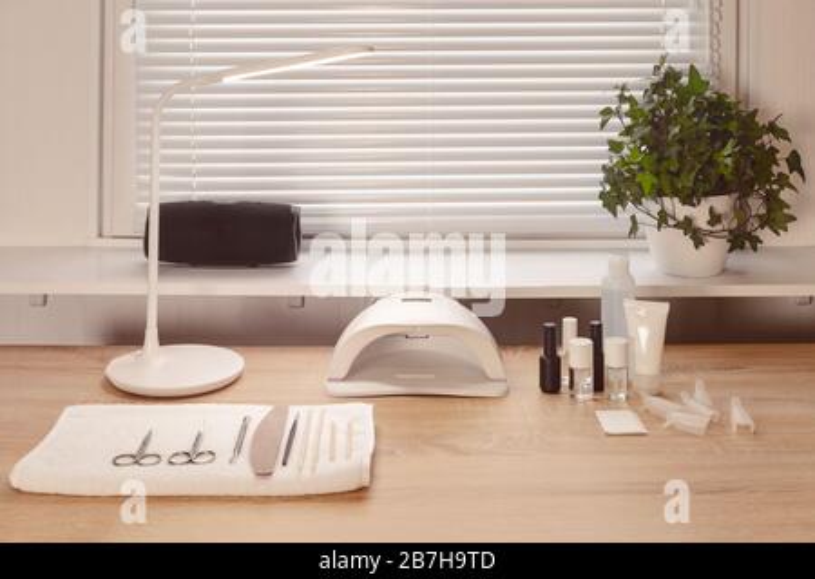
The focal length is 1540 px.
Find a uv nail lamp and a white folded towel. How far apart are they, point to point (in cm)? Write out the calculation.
Uv nail lamp: at (417, 351), depth ~ 200.4 cm
White folded towel: at (178, 429), depth ~ 173.9 cm
Difference across the image ~ 28.3 cm
Depth difference = 200.4 - 173.9 = 26.5 cm
Distance = sqrt(difference across the image**2 + depth difference**2) = sqrt(28.3**2 + 26.5**2) = 38.8 cm
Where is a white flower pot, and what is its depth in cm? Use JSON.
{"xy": [683, 248], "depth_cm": 214.4}
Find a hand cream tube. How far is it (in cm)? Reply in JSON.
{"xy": [647, 342], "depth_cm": 188.9}
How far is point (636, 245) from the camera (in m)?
2.340
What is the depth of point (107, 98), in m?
2.295
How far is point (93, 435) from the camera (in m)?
1.718
